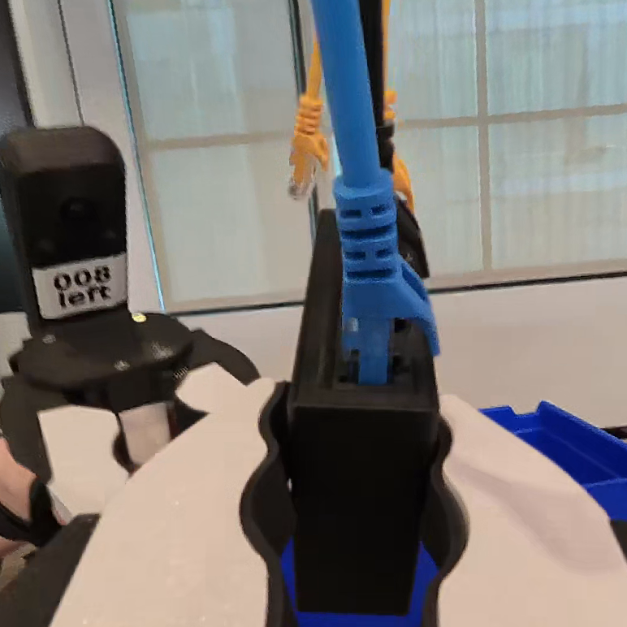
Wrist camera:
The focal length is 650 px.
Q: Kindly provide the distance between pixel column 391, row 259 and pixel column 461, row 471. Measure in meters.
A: 0.03 meters
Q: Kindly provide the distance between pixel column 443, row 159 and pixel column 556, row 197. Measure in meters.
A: 0.54 meters
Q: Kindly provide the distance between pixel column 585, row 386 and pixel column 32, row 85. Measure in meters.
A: 2.58 meters
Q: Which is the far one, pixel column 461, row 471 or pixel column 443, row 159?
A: pixel column 443, row 159
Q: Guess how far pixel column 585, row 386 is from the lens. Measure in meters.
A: 3.00 meters
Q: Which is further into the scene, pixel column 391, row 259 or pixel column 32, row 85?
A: pixel column 32, row 85
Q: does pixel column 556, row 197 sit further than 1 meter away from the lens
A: yep
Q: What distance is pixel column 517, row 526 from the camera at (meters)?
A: 0.09 meters
